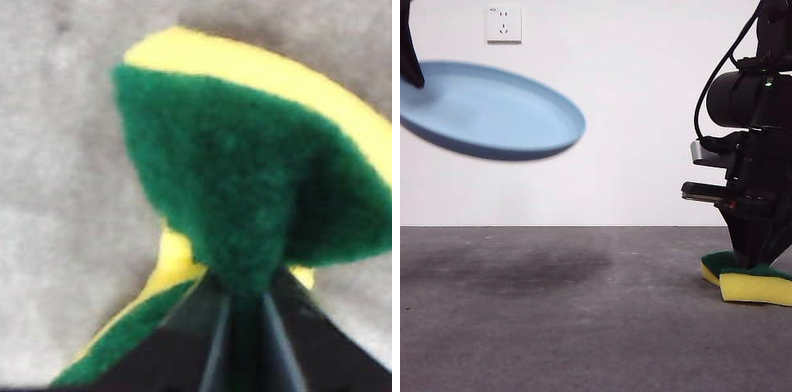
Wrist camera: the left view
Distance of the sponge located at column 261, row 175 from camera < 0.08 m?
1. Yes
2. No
2. No
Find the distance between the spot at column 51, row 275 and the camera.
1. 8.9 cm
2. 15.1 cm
2. 15.1 cm
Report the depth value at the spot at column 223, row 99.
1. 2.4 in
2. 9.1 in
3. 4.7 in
3. 4.7 in
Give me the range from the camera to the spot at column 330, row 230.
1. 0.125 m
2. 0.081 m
1. 0.125 m
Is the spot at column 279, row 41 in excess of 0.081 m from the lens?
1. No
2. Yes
2. Yes
